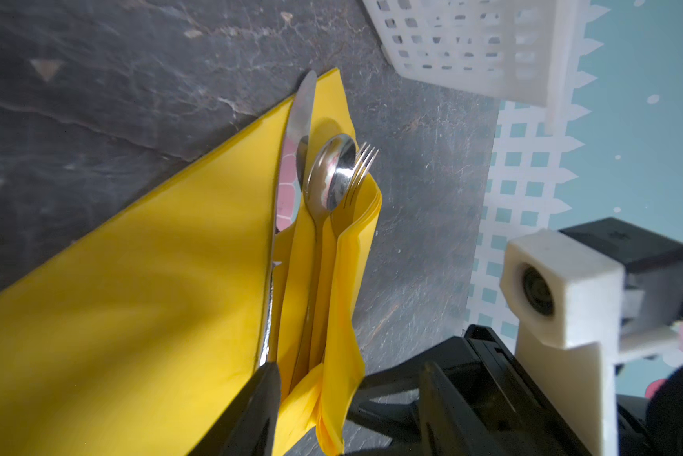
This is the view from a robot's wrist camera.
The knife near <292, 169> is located nine centimetres from the end effector's fingertips.
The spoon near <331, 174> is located nine centimetres from the end effector's fingertips.
